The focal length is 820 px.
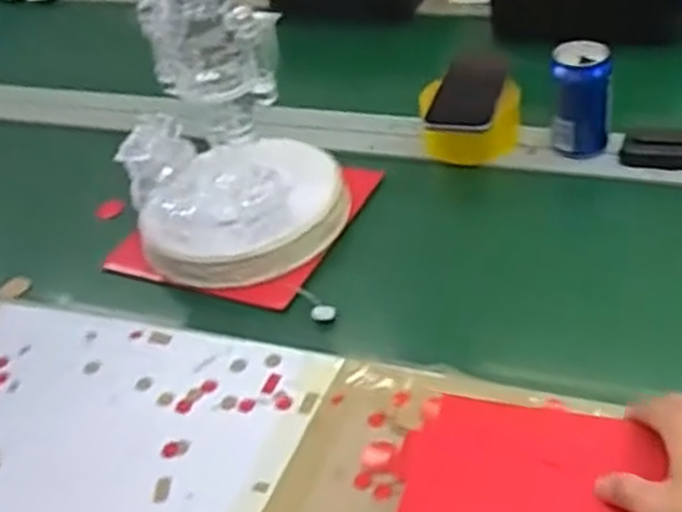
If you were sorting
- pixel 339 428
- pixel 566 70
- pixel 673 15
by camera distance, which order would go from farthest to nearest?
1. pixel 673 15
2. pixel 566 70
3. pixel 339 428

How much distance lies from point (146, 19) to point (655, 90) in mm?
726

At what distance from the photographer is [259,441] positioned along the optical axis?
26.29 inches

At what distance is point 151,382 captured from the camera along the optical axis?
0.743 meters

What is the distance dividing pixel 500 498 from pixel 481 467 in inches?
0.91

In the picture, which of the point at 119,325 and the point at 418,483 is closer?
the point at 418,483

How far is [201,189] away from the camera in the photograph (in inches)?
31.57

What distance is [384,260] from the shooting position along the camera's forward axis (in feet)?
2.924

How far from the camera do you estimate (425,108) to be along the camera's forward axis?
0.895m

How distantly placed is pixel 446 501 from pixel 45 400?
390mm

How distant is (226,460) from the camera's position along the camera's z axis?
2.165 ft

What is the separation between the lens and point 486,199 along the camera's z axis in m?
0.919

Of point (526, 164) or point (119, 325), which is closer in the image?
point (119, 325)

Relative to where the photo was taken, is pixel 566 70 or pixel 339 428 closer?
pixel 339 428

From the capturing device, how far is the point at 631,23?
3.528ft

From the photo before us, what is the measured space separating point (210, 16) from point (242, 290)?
0.859ft

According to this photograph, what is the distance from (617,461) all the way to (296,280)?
39.5 centimetres

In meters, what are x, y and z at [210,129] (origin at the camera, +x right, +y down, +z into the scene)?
(-0.127, -0.124, 0.810)

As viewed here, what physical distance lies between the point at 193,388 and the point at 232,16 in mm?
329

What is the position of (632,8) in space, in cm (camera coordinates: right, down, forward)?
(39.8, -33.8, 106.3)

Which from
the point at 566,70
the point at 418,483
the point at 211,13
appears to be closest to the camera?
the point at 418,483

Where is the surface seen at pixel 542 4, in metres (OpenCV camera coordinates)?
(0.278, -0.348, 1.088)

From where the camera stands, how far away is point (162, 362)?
0.756 metres
